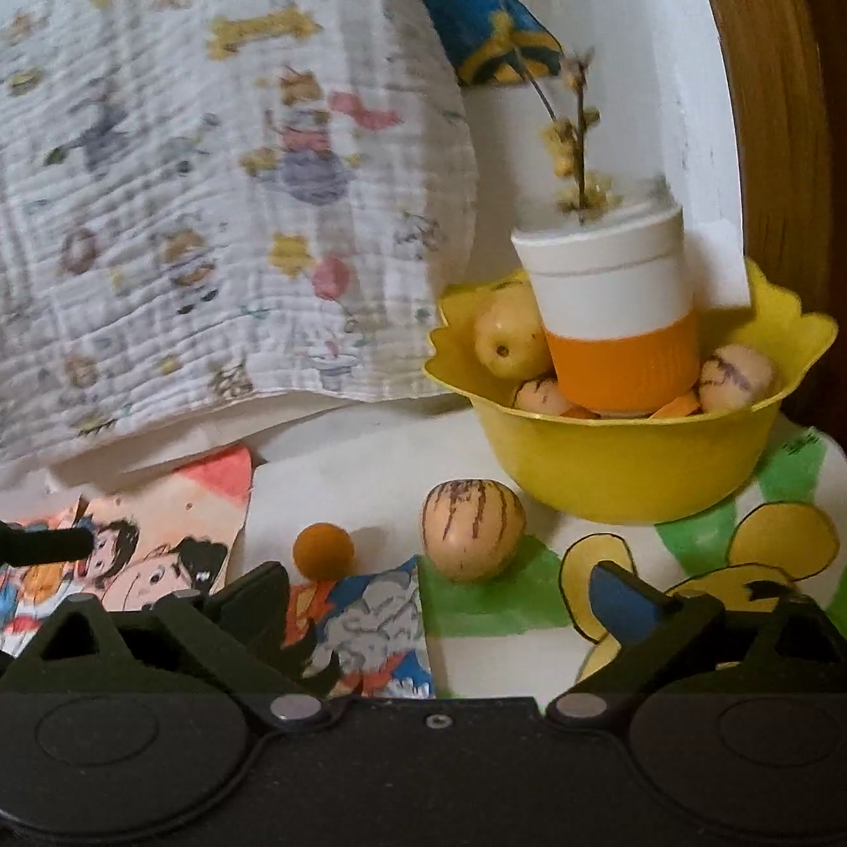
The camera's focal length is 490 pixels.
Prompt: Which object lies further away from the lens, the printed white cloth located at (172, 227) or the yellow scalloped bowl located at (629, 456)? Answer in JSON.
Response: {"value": "printed white cloth"}

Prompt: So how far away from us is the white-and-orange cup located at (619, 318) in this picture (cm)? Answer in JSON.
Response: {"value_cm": 19.7}

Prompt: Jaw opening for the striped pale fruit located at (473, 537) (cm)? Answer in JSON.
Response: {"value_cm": 5.1}

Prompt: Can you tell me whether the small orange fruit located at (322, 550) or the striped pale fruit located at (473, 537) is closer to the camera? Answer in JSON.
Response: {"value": "striped pale fruit"}

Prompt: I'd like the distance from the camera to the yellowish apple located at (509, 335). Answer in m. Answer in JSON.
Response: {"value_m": 0.262}

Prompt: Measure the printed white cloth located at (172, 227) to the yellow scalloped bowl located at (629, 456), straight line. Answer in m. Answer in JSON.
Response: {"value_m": 0.300}

